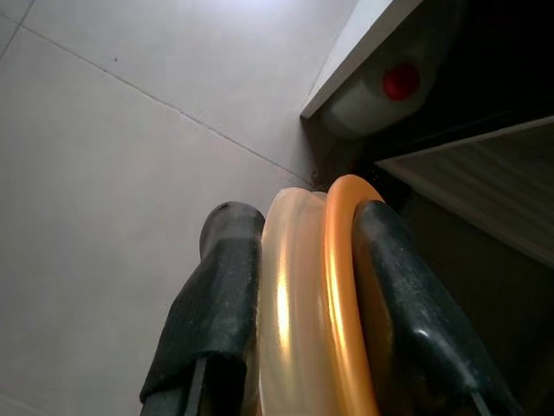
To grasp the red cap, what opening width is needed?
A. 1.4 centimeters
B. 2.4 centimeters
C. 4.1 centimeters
C
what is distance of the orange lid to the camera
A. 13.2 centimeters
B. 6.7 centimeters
B
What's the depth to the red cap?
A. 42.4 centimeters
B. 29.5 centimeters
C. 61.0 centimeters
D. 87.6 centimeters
A
